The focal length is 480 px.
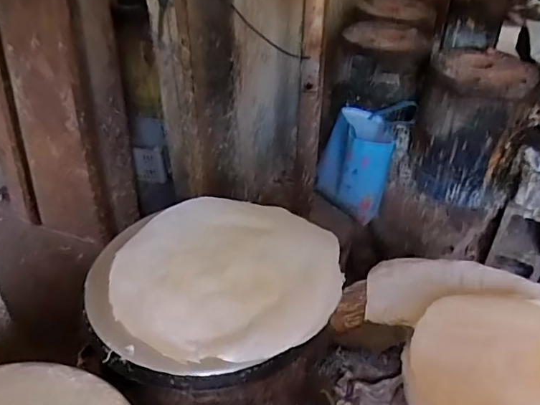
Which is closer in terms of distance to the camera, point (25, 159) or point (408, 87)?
point (408, 87)

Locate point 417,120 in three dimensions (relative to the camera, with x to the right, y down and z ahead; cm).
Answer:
(59.1, -33.0, 188.5)

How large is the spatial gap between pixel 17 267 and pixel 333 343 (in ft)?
5.05

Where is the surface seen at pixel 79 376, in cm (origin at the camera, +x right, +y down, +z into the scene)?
(-24.6, 22.6, 62.7)

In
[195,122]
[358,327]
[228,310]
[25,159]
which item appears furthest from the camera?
[25,159]

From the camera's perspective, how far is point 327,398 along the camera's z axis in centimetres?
110.7

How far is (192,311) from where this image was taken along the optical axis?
0.71m

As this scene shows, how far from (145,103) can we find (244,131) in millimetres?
605

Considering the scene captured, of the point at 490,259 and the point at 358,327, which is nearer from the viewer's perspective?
the point at 358,327

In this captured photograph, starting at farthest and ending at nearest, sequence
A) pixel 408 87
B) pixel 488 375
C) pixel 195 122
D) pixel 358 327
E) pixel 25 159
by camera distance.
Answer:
pixel 25 159
pixel 408 87
pixel 195 122
pixel 358 327
pixel 488 375

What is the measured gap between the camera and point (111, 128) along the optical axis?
1.75 metres

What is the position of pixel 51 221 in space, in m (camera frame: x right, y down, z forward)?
(-0.984, 0.084, 2.187)

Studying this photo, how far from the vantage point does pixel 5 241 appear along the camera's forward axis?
1.93 meters

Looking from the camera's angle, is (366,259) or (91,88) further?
(366,259)

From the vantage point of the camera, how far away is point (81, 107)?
174.4 cm

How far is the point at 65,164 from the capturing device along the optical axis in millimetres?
1916

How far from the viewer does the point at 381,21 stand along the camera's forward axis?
2171 millimetres

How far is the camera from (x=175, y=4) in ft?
4.58

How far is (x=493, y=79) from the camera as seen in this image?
1.66 meters

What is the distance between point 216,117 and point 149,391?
111.8 centimetres

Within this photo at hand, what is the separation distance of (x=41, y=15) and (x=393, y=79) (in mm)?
1252

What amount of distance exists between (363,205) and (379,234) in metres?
0.14

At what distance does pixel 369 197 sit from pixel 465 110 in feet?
1.57
